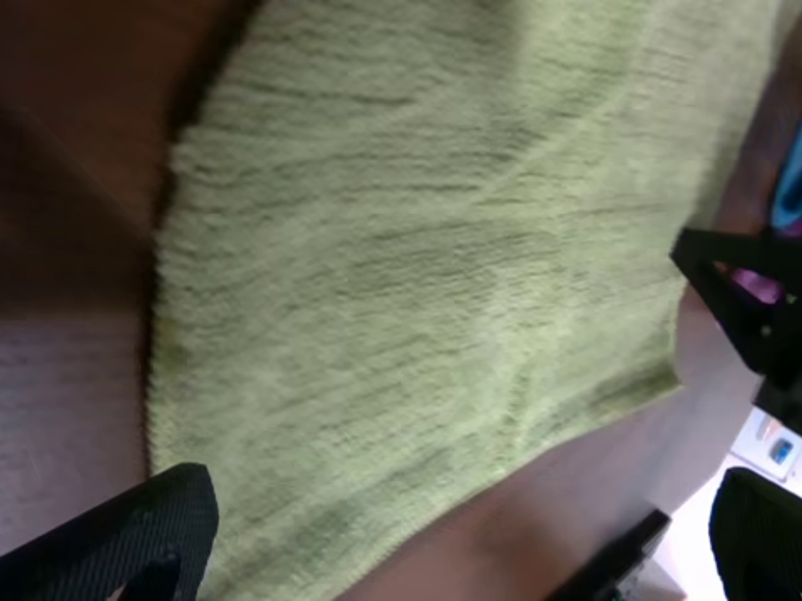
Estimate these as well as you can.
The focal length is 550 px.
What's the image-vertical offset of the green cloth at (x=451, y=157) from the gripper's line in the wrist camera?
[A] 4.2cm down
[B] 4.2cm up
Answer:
B
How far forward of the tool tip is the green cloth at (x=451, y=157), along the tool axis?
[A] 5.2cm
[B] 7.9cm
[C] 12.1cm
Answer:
B
